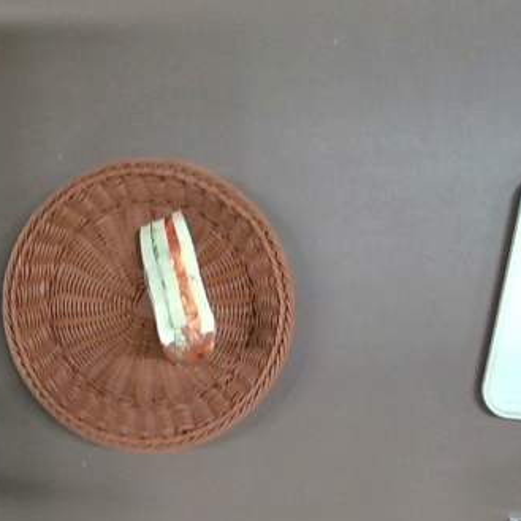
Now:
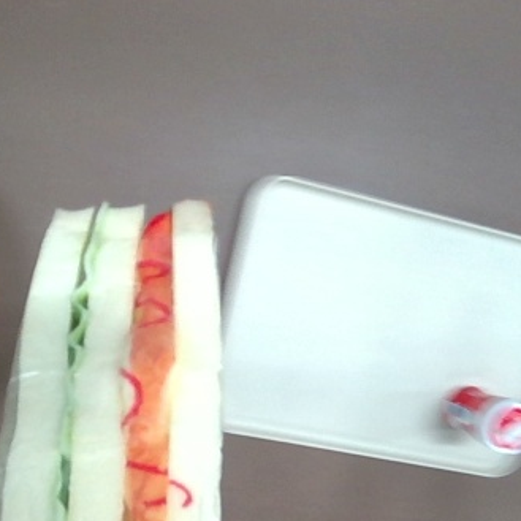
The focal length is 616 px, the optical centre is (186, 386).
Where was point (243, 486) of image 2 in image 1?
[519, 469]
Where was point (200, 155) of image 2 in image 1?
[470, 159]
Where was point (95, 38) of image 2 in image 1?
[371, 66]
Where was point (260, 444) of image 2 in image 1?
out of view
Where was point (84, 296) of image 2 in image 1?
out of view
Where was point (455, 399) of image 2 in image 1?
out of view
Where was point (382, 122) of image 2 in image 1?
out of view
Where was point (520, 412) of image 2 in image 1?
out of view
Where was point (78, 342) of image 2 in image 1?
out of view
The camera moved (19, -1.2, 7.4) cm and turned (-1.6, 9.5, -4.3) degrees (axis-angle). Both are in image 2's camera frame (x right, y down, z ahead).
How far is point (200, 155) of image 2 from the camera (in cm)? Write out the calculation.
Same point in image 1: (470, 159)
Lens distortion: small
With the camera's turn undone = (470, 159) rotated by (1.6, -9.5, 4.3) degrees = (372, 171)
Shift in x = 372 − 200 = 172 px
Pixels from centre = 372 − 186 = 186 px
Depth = (focal length × move right − pixels from centre × move ahead) ÷ shift = (616 × 19 − 186 × 7.4) ÷ 172 = (11704 − 1376.4) ÷ 172 = 10327.6 ÷ 172 = 60.0 cm
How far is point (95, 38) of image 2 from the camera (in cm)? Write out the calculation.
Same point in image 1: (371, 66)
Lens distortion: small
With the camera's turn undone = (371, 66) rotated by (1.6, -9.5, 4.3) degrees = (289, 67)
Shift in x = 289 − 95 = 194 px
Pixels from centre = 289 − 186 = 103 px
Depth = (focal length × move right − pixels from centre × move ahead) ÷ shift = (616 × 19 − 103 × 7.4) ÷ 194 = (11704 − 762.2) ÷ 194 = 10941.8 ÷ 194 = 56.4 cm
